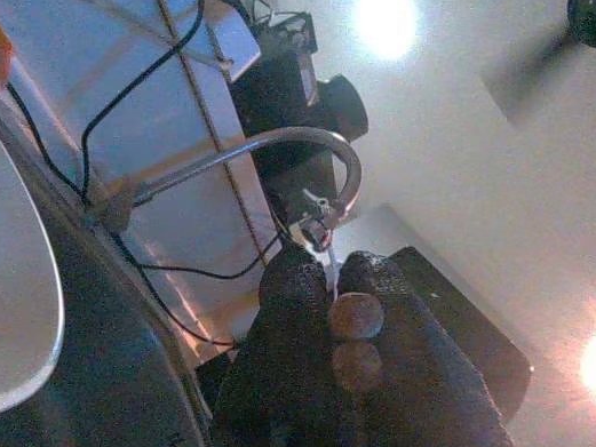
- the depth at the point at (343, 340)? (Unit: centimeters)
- 7.0 cm
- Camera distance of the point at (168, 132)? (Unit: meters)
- 0.575 m
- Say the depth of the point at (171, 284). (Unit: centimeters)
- 75.6 cm
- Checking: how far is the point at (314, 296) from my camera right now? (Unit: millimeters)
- 77 mm
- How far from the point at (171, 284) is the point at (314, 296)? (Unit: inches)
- 28.3 in
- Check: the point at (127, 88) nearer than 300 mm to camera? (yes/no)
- no
